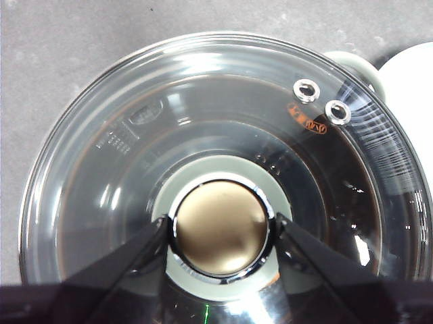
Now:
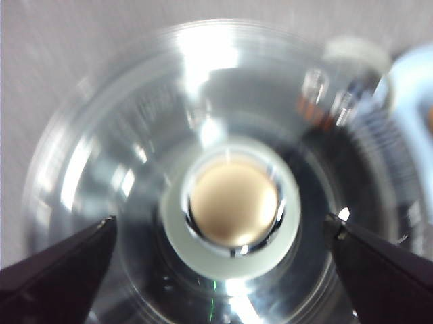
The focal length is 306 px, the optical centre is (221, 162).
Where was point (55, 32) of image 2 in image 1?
[42, 36]
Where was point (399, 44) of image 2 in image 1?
[391, 43]
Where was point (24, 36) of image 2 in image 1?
[11, 41]
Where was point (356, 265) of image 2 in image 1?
on the gripper
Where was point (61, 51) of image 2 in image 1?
[50, 55]
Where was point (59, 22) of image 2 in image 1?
[46, 25]
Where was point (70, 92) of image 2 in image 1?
[60, 97]
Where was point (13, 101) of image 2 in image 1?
[1, 107]
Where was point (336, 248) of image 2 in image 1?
on the gripper
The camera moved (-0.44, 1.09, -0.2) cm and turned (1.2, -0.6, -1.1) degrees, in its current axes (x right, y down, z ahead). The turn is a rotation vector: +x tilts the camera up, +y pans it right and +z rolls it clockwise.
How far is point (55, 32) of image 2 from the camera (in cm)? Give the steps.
In image 1: (42, 36)
Lens distortion: small
With the camera's turn undone = (42, 36) rotated by (-1.2, 0.6, 1.1) degrees = (50, 41)
Parallax in y = 41 - 32 = 9 px, too small to triangulate
Estimated depth ≈ 36.9 cm
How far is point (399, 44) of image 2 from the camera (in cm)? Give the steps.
In image 1: (391, 43)
Lens distortion: small
With the camera's turn undone = (391, 43) rotated by (-1.2, 0.6, 1.1) degrees = (396, 53)
Parallax in y = 53 - 44 = 9 px, too small to triangulate
Estimated depth ≈ 36.6 cm
